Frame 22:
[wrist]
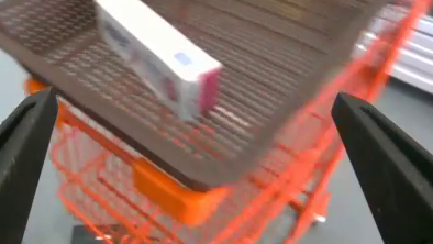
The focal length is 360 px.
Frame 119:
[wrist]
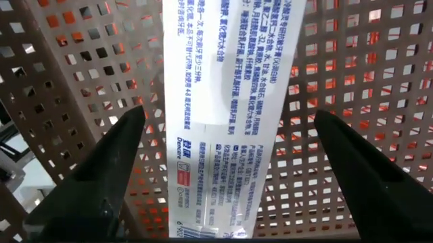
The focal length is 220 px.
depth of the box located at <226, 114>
Depth: 0.08 metres.

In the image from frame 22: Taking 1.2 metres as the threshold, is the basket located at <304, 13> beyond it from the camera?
No

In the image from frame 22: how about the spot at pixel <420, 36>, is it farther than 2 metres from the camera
No

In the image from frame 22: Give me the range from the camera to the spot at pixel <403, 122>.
Depth: 1.47 metres.

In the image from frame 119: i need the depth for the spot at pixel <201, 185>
The camera is 0.09 metres from the spot at pixel <201, 185>.

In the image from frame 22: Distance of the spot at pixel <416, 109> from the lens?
1.52 metres from the camera.

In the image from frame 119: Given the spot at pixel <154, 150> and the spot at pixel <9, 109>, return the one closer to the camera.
The nearer one is the spot at pixel <9, 109>.

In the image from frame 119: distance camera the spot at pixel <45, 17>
Approximately 0.13 metres.

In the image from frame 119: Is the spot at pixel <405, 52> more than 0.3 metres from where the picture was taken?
No

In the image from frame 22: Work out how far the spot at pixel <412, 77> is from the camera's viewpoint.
1.55 metres from the camera.

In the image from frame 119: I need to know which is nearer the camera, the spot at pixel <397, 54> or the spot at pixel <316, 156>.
The spot at pixel <397, 54> is the nearer one.

